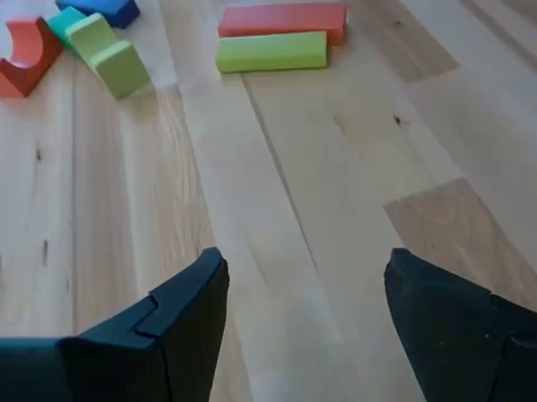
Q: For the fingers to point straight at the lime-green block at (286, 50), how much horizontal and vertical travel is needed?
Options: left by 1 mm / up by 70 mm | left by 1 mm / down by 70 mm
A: left by 1 mm / up by 70 mm
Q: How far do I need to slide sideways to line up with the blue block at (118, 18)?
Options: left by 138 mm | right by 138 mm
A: left by 138 mm
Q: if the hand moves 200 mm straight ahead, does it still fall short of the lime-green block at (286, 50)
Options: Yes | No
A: No
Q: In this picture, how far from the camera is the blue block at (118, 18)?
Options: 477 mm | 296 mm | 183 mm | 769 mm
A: 296 mm
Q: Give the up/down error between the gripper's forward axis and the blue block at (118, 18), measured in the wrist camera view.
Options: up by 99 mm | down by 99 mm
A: up by 99 mm
